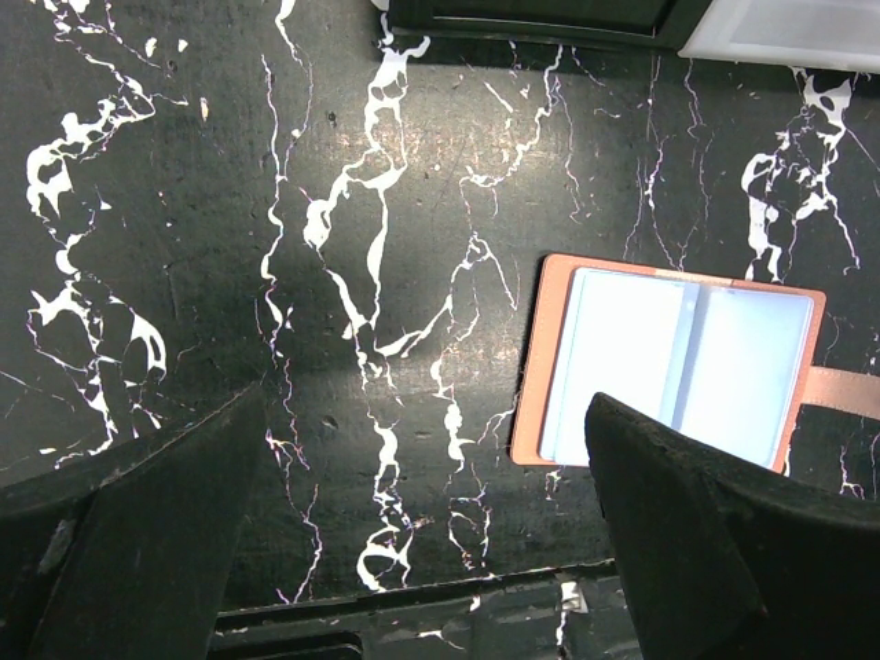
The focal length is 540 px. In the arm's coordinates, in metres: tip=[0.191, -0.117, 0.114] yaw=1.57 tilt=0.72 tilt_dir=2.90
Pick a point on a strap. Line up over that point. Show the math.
Strap: at (832, 388)
Going straight down, the gripper lands at: (384, 336)
Offset right in the picture ~ 0.242 m
Offset up in the picture ~ -0.036 m
Picture right, in the arm's axes = (cos(yaw), sin(yaw)) = (cos(1.57), sin(1.57)) = (0.001, 1.000)
Picture up, in the arm's axes = (-sin(yaw), cos(yaw)) = (-1.000, 0.001)
Move = offset right * picture right + offset up * picture up = 0.242 * (0.001, 1.000) + (-0.036) * (-1.000, 0.001) = (0.036, 0.242) m
Goal = tip + move = (0.191, -0.117) + (0.036, 0.242) = (0.227, 0.125) m
Length of the move = sqrt(0.036**2 + 0.242**2) = 0.245 m
Already lined up (within 0.02 m)? 0.245 >= 0.02, so no
